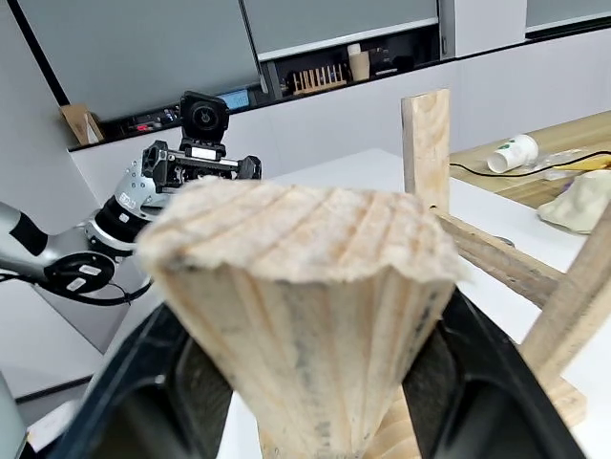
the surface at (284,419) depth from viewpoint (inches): 2.9
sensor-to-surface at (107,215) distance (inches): 13.6
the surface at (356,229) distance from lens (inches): 2.4
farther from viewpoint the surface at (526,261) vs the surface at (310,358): surface at (526,261)
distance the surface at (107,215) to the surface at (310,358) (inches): 14.8
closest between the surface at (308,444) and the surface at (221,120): surface at (308,444)
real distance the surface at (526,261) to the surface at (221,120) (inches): 10.3
